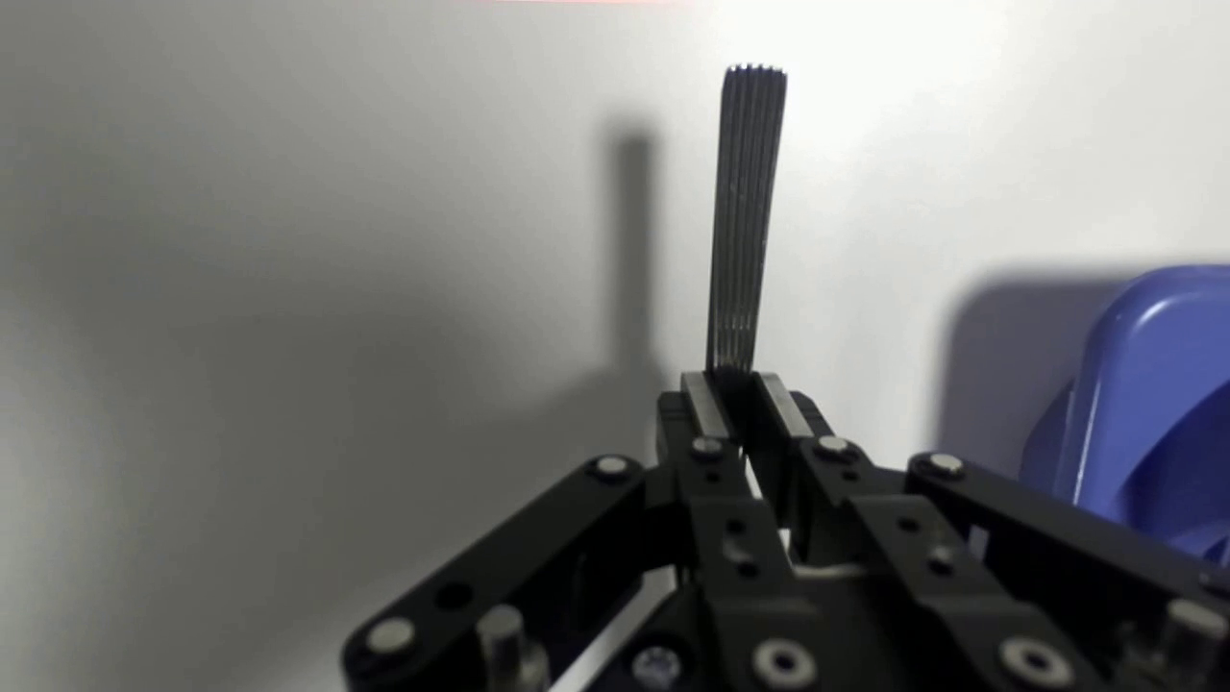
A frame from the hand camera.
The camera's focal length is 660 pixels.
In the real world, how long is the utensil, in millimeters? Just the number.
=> 69
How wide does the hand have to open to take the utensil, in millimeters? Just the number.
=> 12
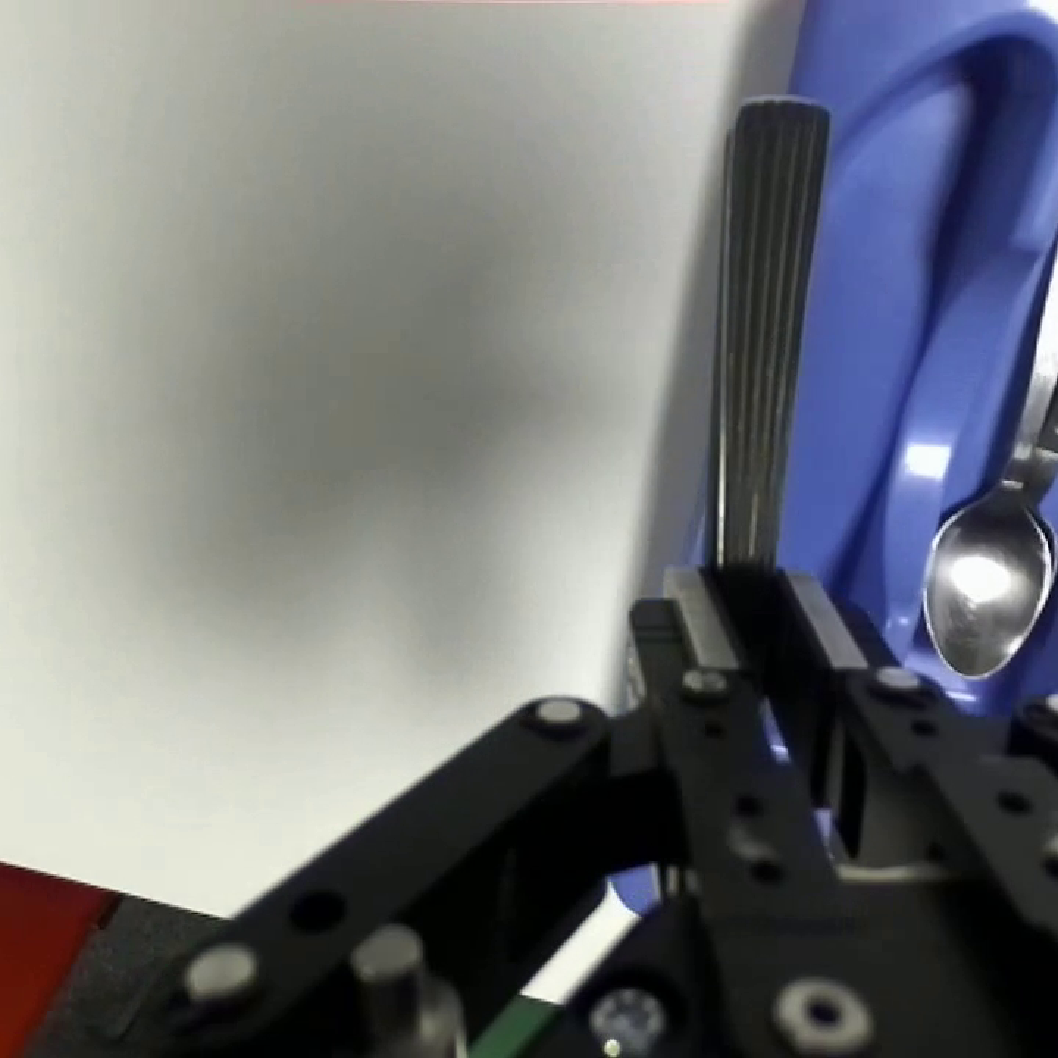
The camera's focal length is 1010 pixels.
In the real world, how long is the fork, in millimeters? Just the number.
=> 71
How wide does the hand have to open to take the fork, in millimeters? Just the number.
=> 13
